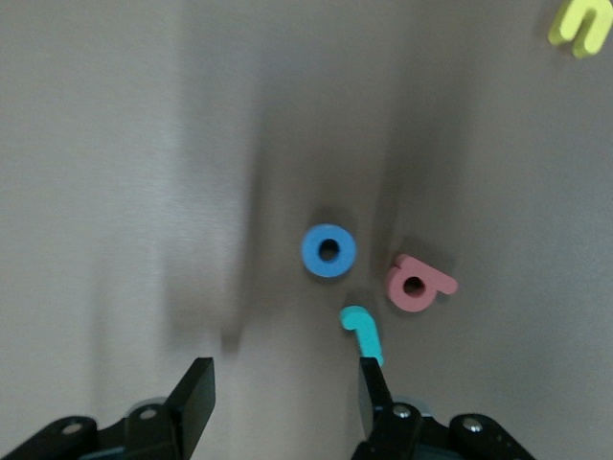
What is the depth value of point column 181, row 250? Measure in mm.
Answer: Approximately 170 mm
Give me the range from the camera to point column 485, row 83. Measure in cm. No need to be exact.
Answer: Approximately 18 cm
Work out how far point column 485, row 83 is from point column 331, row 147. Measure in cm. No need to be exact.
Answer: Approximately 8 cm
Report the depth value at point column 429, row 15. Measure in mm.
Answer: Approximately 167 mm
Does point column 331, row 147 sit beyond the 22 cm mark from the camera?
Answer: No
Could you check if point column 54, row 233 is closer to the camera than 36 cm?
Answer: Yes
